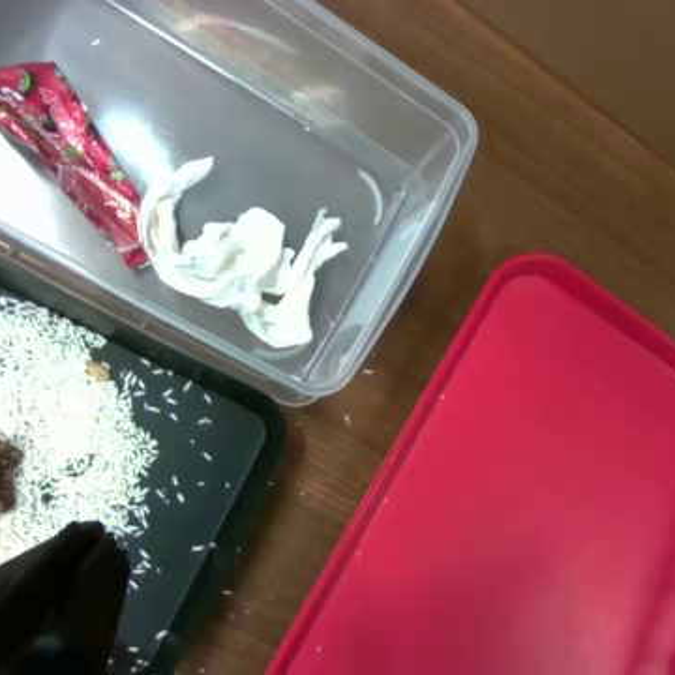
Prompt: which direction should the robot hand go, and how much, to face the red snack wrapper @ (25, 94) straight on
I need it in inches. No need to be exact.
Response: left 9, then up 2

Prompt: What's the along-axis gap between the gripper tips and the red snack wrapper @ (25, 94)? I need it in inches. No need to be exact.
Response: 12

